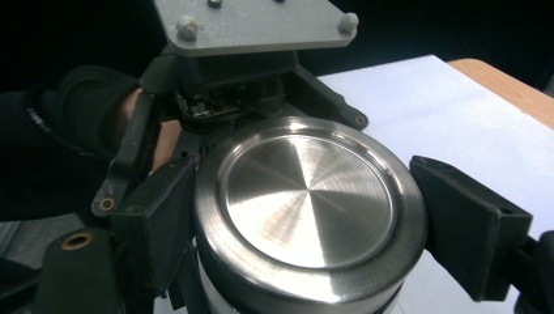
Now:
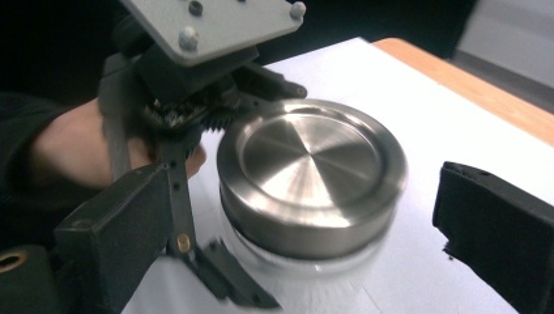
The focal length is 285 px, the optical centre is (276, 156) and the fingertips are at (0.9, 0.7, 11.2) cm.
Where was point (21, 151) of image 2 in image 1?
[108, 115]
